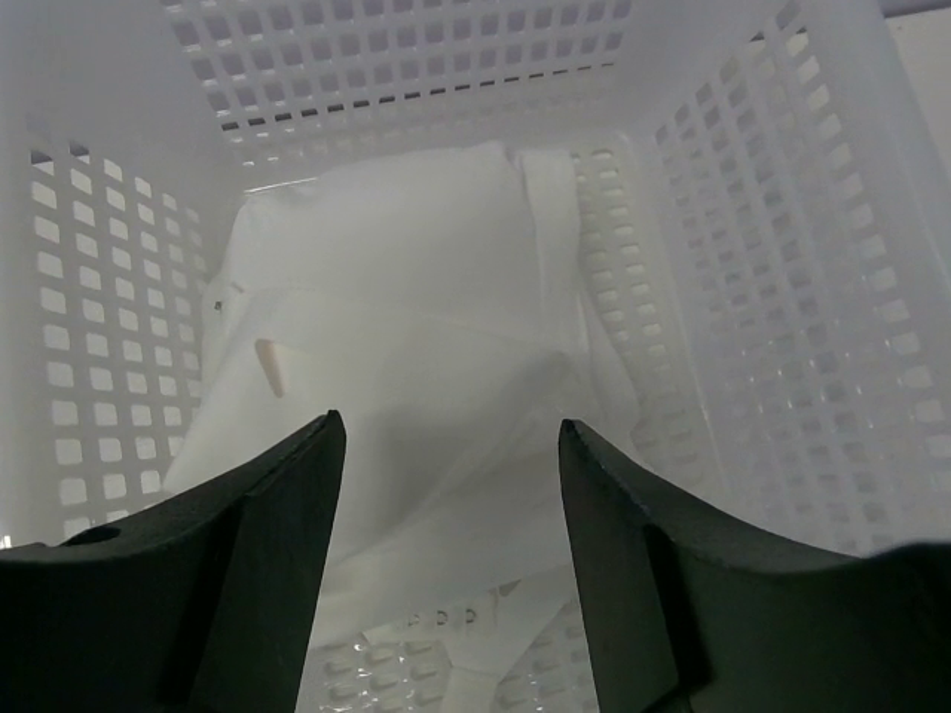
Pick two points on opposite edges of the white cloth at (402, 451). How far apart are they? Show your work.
Physical span ≈ 16.7 cm
Endpoints: (326, 173), (444, 602)
Apparent span = sqrt((444 - 326)^2 + (602 - 173)^2) = 445 px
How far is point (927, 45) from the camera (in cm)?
29.9
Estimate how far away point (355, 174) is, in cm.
20.3
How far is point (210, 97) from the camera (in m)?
0.209
